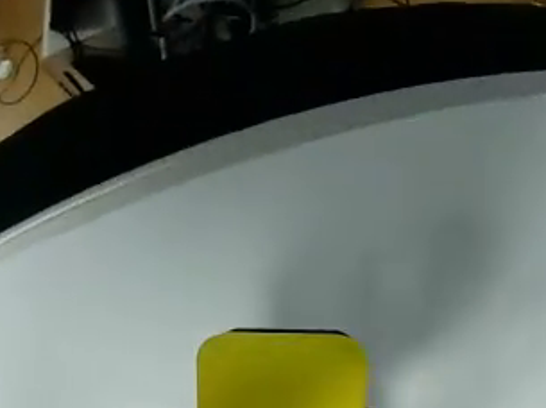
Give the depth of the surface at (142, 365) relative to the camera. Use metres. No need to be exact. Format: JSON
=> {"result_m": 0.16}
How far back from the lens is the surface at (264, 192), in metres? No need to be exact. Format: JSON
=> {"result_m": 0.18}
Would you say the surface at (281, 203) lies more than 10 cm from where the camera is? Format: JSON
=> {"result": true}
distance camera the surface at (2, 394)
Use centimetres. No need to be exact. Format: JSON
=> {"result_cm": 15}
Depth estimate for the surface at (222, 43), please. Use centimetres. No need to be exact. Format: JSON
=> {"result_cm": 21}
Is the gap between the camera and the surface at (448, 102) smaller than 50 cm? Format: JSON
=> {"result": true}
